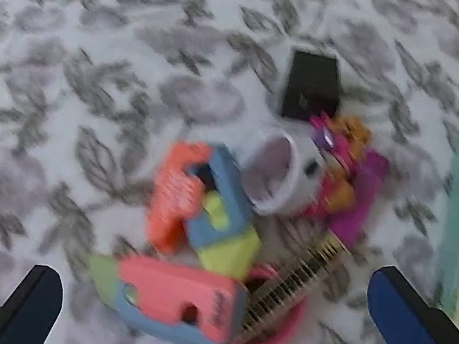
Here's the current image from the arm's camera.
1. To drag a selection box from the center of the gold comb-like strip at [294, 288] to the center of the orange pack at [175, 193] in top-origin pixel coordinates, would the y displacement be positive or negative?
A. negative
B. positive
A. negative
2. If a hook dragged the black box at [310, 87] horizontally until it reached the nearer side edge of the picture, would it move right or left?
A. right
B. left
A. right
3. Does moving the orange pack at [175, 193] a short way to the left in the image take it farther from the gold comb-like strip at [294, 288]?
A. yes
B. no
A. yes
4. False or true: from the camera, it is false that the orange pack at [175, 193] is left of the gold comb-like strip at [294, 288]?
A. false
B. true
A. false
